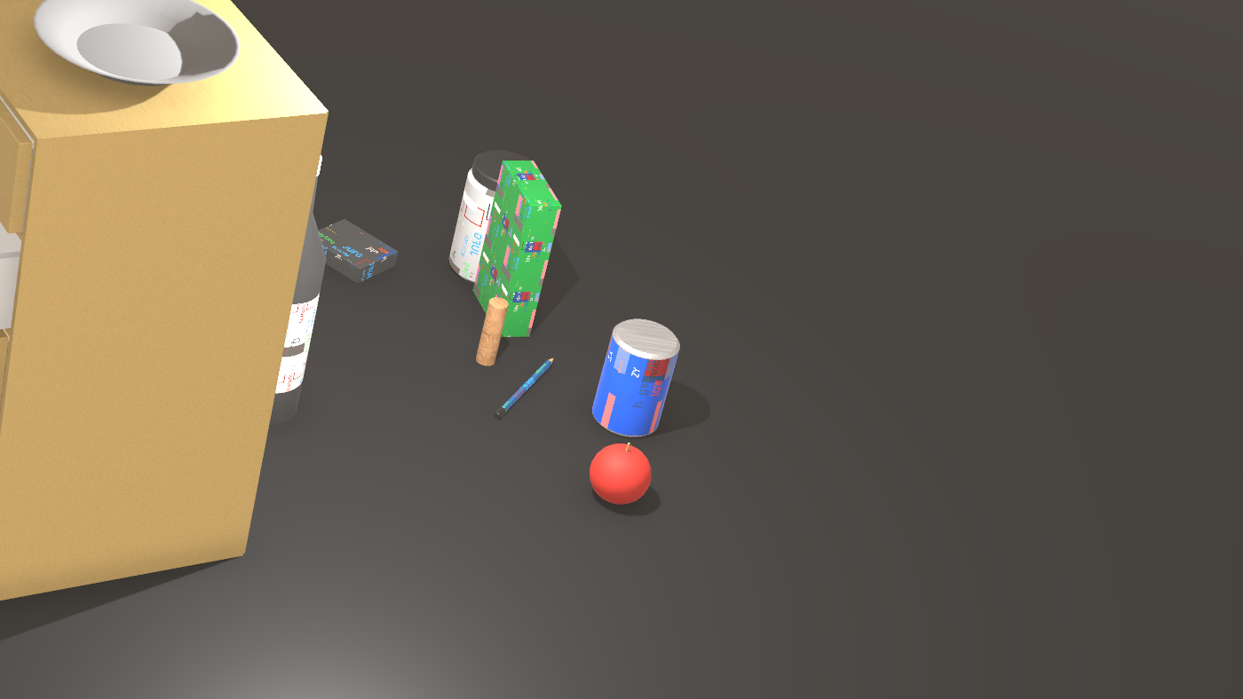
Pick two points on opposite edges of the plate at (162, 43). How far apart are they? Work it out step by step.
Real span ≈ 17.1 cm
Edge pixels: (44, 43), (239, 43)
Apparent span = 239 − 44 = 195 px
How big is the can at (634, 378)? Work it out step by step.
Real span ≈ 12.7 cm
Edge pixels: (619, 435), (651, 321)
Apparent span = √((651 − 619)² + (435 − 321)²) = 118 px
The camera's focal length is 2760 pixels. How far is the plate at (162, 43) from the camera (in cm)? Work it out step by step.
Distance from the camera = focal length × real span ÷ apparent span = 2760 × 17.1 ÷ 195 = 242.0 cm
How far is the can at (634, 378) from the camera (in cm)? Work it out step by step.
Distance from the camera = focal length × real span ÷ apparent span = 2760 × 12.7 ÷ 118 = 297.1 cm
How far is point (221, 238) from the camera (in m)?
2.42
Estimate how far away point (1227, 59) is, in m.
4.19
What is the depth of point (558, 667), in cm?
262.6
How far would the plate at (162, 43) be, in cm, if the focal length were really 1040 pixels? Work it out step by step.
Distance from the camera = focal length × real span ÷ apparent span = 1040 × 17.1 ÷ 195 = 91.2 cm
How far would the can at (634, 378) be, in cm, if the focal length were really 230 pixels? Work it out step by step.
Distance from the camera = focal length × real span ÷ apparent span = 230 × 12.7 ÷ 118 = 24.8 cm
